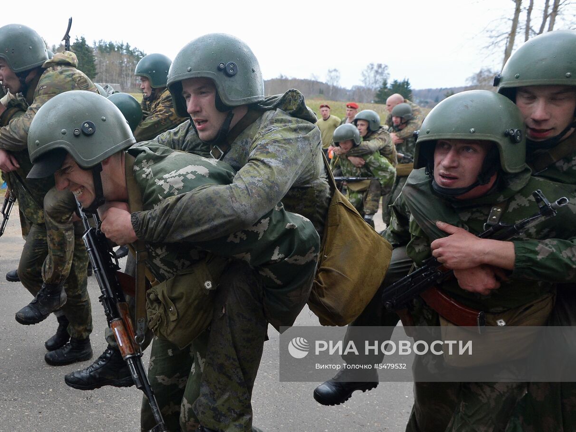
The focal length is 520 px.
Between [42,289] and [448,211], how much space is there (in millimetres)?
2721

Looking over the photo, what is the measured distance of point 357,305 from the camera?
2.32 metres

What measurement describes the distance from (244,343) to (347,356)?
0.96 m

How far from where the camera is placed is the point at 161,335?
2175mm

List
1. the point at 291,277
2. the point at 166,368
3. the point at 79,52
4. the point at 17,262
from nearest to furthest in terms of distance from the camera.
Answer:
the point at 291,277 < the point at 166,368 < the point at 17,262 < the point at 79,52

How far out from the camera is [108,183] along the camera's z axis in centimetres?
218

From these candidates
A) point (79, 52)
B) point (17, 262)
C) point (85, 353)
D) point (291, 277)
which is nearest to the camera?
point (291, 277)

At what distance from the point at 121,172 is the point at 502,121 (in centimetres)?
157

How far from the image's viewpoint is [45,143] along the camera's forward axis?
2.12 metres

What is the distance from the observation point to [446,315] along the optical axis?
2.27m

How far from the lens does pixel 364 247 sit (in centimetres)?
236

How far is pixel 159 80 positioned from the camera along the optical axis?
501 centimetres

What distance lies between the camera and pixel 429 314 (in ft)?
8.10

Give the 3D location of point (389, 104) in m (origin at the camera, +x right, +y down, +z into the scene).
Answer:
(1.97, -2.16, 10.10)

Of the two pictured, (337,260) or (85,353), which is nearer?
(337,260)

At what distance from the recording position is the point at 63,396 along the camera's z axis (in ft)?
11.1

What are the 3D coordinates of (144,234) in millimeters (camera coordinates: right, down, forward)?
(-536, 69, 1939)

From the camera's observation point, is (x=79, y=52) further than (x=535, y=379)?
Yes

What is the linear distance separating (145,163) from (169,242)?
37 centimetres

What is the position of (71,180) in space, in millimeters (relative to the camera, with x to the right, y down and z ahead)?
(-921, -149, 2200)

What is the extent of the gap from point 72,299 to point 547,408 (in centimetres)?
314

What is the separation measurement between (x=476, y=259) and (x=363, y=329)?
0.95m
